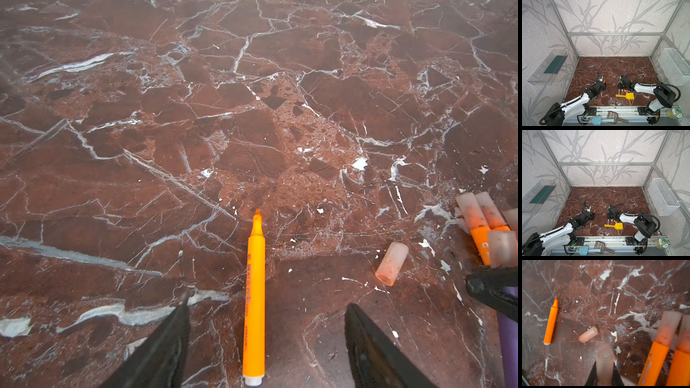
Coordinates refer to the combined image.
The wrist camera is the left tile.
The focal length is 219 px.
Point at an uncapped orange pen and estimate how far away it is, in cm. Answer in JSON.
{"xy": [254, 268], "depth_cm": 18.0}
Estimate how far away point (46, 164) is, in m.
0.218
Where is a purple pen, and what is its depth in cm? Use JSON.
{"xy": [515, 332], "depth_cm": 15.8}
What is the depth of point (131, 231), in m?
0.198
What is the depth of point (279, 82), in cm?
29.9
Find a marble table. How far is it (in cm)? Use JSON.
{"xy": [261, 100], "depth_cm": 28.2}
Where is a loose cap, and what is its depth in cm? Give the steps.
Location: (392, 264)
Opposite edges: (382, 282), (402, 243)
Size in pixels = √((402 - 382)² + (282 - 243)²) = 44 px
Physical size ≈ 3.9 cm
Distance = focal length × physical size / size in pixels = 219 × 3.9 / 44 = 19.4 cm
